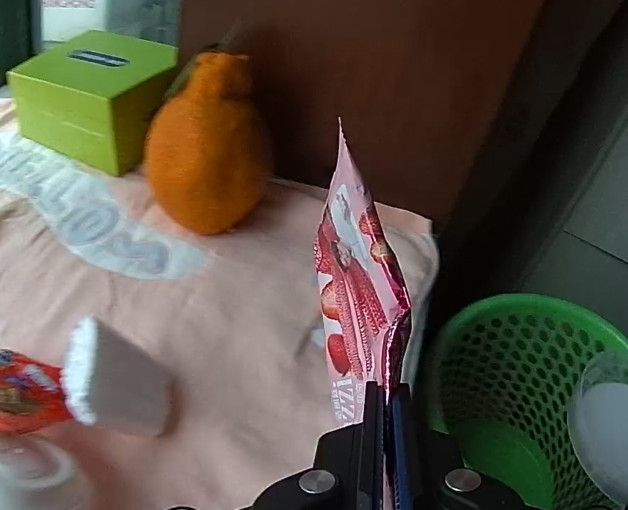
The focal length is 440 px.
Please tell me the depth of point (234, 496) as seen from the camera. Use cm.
22.4
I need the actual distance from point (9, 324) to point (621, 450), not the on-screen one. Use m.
0.409
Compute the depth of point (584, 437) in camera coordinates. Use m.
0.164
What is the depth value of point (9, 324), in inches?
11.1
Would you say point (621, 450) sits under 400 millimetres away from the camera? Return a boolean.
True
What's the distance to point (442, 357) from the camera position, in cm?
39.2
